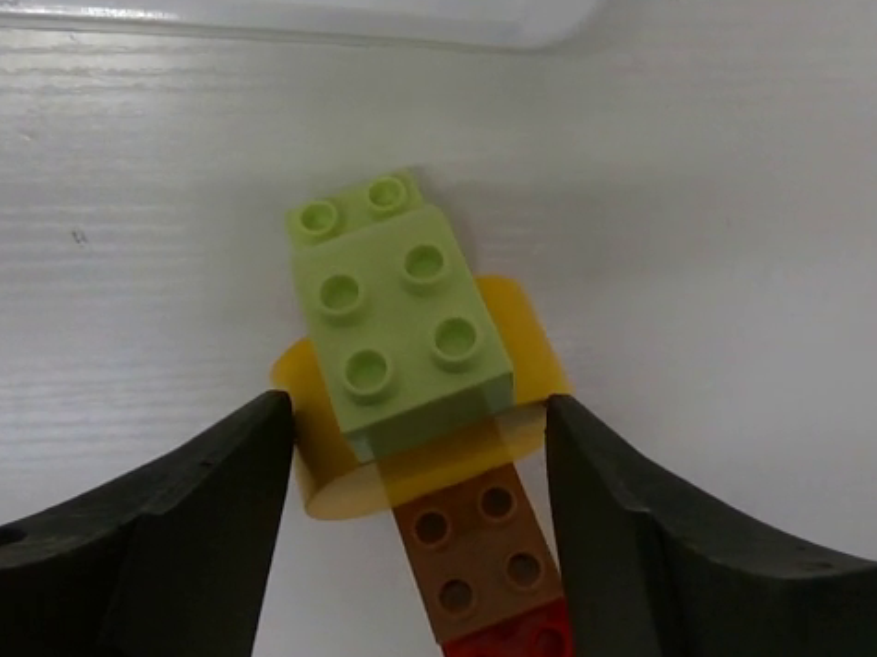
Is the hand placed to the left of the red lego at <521, 656>? Return JSON. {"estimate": true}
Given that the red lego at <521, 656> won't move, must the yellow underside at <340, 488> go left or right to reach it? Return JSON. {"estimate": "right"}
Given the fingertips' 0.054 meters straight-line range, does the lime green lego at <414, 360> lie out of range? Return JSON. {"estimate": false}
Image question: is the lime green lego at <414, 360> up or down from the red lego at <521, 656>? Return JSON. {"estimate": "up"}
Vertically in the image, from the lime green lego at <414, 360> to the yellow underside at <340, 488>: up or down? Return JSON. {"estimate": "down"}
